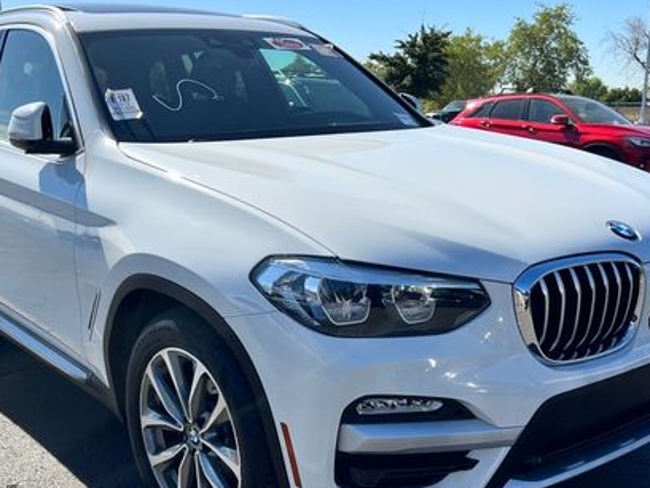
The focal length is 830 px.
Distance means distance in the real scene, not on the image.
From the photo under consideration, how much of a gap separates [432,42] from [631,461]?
176 ft

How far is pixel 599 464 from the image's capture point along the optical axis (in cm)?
260

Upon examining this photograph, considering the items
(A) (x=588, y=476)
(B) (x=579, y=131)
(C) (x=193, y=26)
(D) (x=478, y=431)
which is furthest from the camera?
(B) (x=579, y=131)

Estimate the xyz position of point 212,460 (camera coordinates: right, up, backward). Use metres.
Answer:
(-0.38, -0.72, -2.74)

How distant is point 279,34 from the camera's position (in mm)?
4453

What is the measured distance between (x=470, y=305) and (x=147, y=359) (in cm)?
117

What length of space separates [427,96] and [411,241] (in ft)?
190

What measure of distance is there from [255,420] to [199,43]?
2.12m

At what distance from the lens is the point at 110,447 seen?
377 cm

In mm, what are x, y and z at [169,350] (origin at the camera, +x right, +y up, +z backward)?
(-519, -354, -2746)

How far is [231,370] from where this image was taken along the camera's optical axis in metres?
2.50

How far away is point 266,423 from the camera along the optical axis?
2.41m

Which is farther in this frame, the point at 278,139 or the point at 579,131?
the point at 579,131

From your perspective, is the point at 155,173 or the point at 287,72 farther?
the point at 287,72

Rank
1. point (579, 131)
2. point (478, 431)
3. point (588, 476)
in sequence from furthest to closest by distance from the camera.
point (579, 131) > point (588, 476) > point (478, 431)

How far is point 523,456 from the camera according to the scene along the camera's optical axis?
237 centimetres

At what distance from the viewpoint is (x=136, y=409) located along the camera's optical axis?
9.78 ft

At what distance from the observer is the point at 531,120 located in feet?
47.4

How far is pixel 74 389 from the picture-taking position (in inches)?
177

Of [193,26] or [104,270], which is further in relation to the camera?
[193,26]

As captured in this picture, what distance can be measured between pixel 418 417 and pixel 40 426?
2.41 metres

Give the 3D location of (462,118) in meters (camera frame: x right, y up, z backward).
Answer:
(2.59, 2.34, -15.82)

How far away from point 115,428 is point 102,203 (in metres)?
1.44
